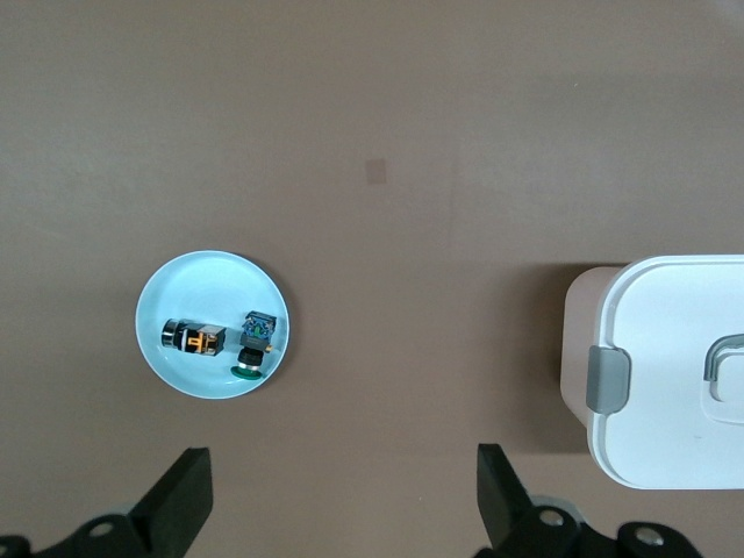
### Is the pale blue round plate at pixel x=213, y=287 leftward or rightward of the gripper?
left

### What's the forward offset of the component at pixel x=187, y=336 from the fingertips along the tool axis in metres?
0.359

### need the TCP aimed at the pale blue round plate at pixel x=213, y=287, camera frame up or down?
up

### Exercise: find the lateral displacement from the fingertips to the component at pixel x=187, y=336. Report lengths in metres. Count right as positive.
-0.210

